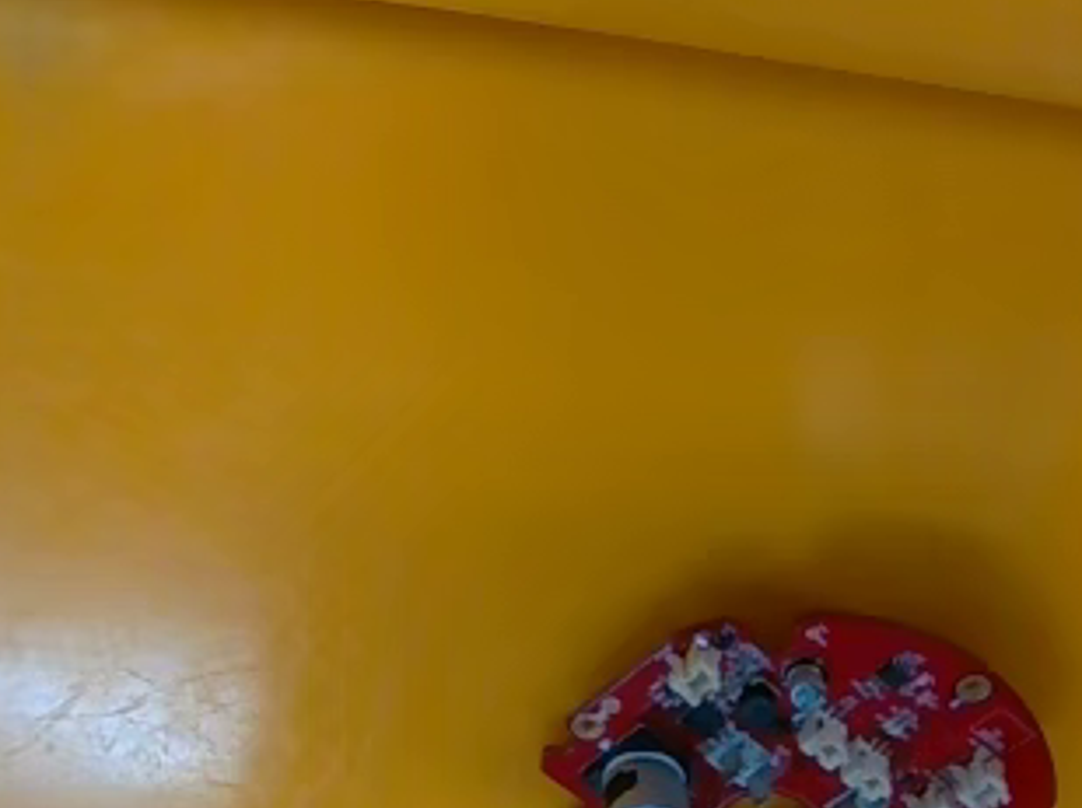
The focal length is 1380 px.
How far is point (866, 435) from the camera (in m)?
0.245
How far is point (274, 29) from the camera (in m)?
0.221
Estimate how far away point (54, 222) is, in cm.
23.3
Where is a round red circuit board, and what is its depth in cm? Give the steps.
Location: (873, 760)
Opposite edges: (543, 768), (1051, 786)
Span in the image = √((1051 − 543)² + (786 − 768)²) = 508 px
Actual span ≈ 9.3 cm
Distance = focal length × actual span ÷ span in the image = 1380 × 9.3 ÷ 508 = 25.3 cm
